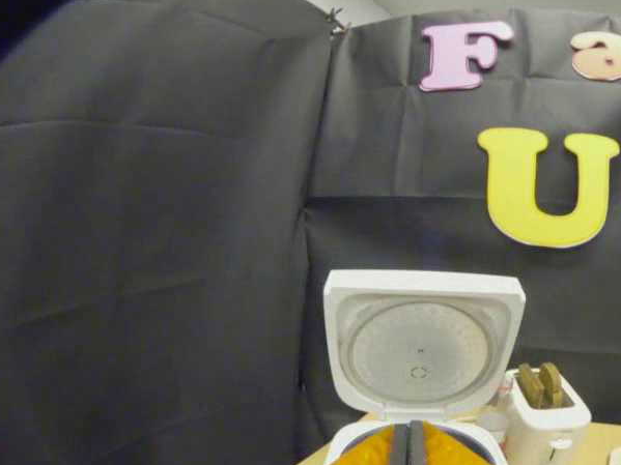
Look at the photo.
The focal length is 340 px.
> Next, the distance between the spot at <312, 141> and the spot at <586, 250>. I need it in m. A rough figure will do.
0.46 meters
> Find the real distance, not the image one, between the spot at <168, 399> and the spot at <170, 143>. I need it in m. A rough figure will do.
0.38 meters
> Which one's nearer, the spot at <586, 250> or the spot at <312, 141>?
The spot at <586, 250>
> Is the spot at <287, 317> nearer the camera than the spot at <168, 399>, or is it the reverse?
The spot at <168, 399>
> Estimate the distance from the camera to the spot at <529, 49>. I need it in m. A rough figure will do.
0.33 meters
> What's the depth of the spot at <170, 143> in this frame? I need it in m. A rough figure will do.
0.39 meters
